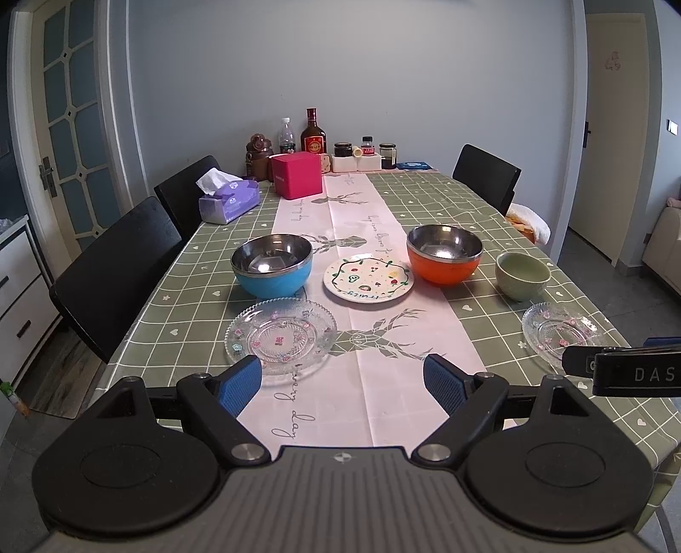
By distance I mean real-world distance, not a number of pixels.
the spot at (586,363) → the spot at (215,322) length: 46 cm
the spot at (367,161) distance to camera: 116 cm
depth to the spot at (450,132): 120 cm
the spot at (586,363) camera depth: 14 cm
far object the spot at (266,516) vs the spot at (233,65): the spot at (233,65)
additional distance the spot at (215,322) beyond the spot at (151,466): 41 cm
